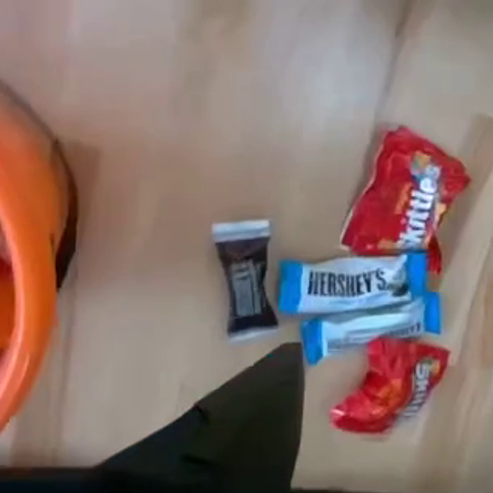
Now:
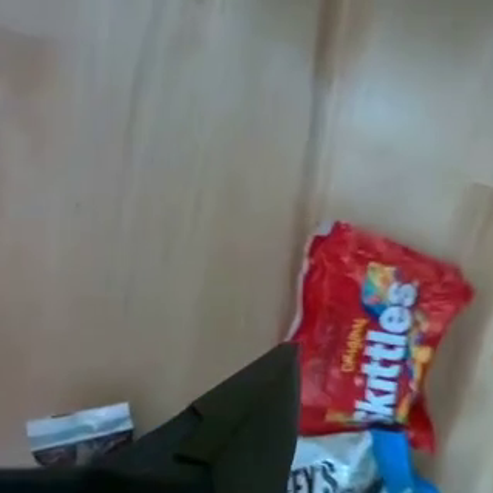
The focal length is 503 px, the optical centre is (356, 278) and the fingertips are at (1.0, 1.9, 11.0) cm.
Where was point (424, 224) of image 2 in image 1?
[447, 134]
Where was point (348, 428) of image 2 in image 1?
[391, 253]
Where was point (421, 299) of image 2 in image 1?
[442, 176]
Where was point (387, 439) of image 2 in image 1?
[414, 259]
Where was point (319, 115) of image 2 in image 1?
[395, 63]
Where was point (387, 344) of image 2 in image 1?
[422, 200]
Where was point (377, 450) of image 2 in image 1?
[408, 265]
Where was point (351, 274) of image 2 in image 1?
[405, 156]
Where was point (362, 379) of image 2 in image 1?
[405, 219]
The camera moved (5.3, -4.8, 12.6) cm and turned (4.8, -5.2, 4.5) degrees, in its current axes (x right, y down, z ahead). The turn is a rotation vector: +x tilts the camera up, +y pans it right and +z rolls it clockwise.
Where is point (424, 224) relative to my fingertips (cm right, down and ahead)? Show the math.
Match in image 1: (447, 134)
Lens distortion: small
With the camera's turn undone = (447, 134) rotated by (-4.8, 5.2, -4.5) degrees = (483, 168)
Shift in x = 483 - 424 = 59 px
Pixels from centre = 483 - 356 = 127 px
Depth = (focal length × move right - pixels from centre × move ahead) / shift = (503 × 5.3 - 127 × 12.6) / 59 = (2665.9 - 1600.2) / 59 = 1065.7 / 59 = 18.1 cm
Right of the camera = (x - centre x) × depth / focal length = (424 - 356) × 18.1 / 503 = 2.4 cm
Down from the camera = (y - centre y) × depth / focal length = (224 - 278) × 18.1 / 503 = -1.9 cm
Offset = (right, down, depth) - fingertips = (2.4, -1.9, 18.1) - (1.0, 1.9, 11.0) = (1.4, -3.8, 7.1) cm
Is that point where the fingertips would close? no
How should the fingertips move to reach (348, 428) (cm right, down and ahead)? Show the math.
Match in image 1: (391, 253)
Lens distortion: small
With the camera's turn undone = (391, 253) rotated by (-4.8, 5.2, -4.5) degrees = (437, 291)
Shift in y = 291 - 428 = -137 px
Pixels from centre = 291 - 278 = 13 px
Depth = (focal length × move down - pixels from centre × move ahead) / shift = (503 × (-4.8) - 13 × 12.6) / (-137) = (-2414.4 - 163.8) / (-137) = -2578.2 / (-137) = 18.8 cm
Right of the camera = (x - centre x) × depth / focal length = (348 - 356) × 18.8 / 503 = -0.3 cm
Down from the camera = (y - centre y) × depth / focal length = (428 - 278) × 18.8 / 503 = 5.6 cm
Offset = (right, down, depth) - fingertips = (-0.3, 5.6, 18.8) - (1.0, 1.9, 11.0) = (-1.3, 3.7, 7.8) cm
Is that point where the fingertips would close? no
